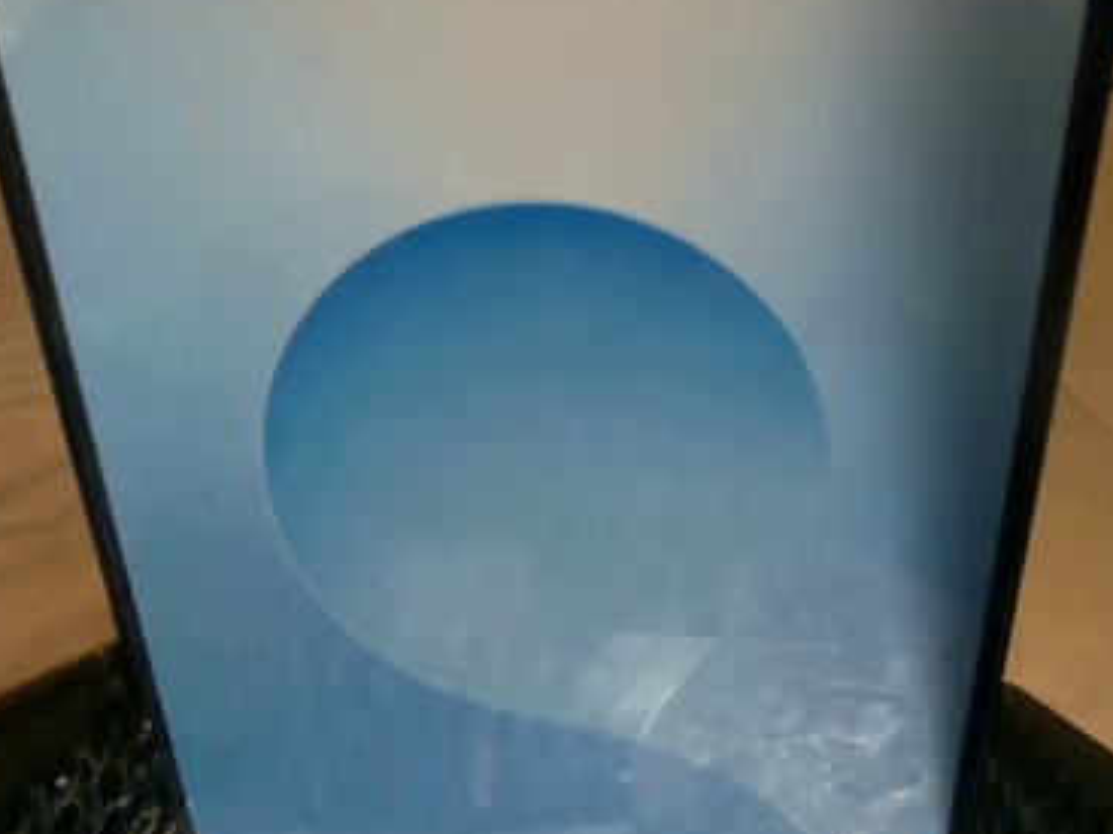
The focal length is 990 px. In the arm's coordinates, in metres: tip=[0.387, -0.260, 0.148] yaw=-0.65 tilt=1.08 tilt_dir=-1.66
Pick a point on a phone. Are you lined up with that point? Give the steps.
Phone: pixel (547, 150)
Spot straight below the gripper: (561, 732)
Offset right in the picture ≈ 0.029 m
Offset up in the picture ≈ 0.037 m
Picture right, in the arm's axes = (cos(yaw), sin(yaw)) = (cos(-0.65), sin(-0.65)) = (0.796, -0.605)
Picture up, in the arm's axes = (-sin(yaw), cos(yaw)) = (0.605, 0.796)
Move = offset right * picture right + offset up * picture up = 0.029 * (0.796, -0.605) + 0.037 * (0.605, 0.796) = (0.045, 0.012) m
Target = tip + move = (0.387, -0.260) + (0.045, 0.012) = (0.432, -0.248) m
Length of the move = sqrt(0.045^2 + 0.012^2) = 0.047 m
Lined up (within 0.02 m)? 0.047 >= 0.02, so no
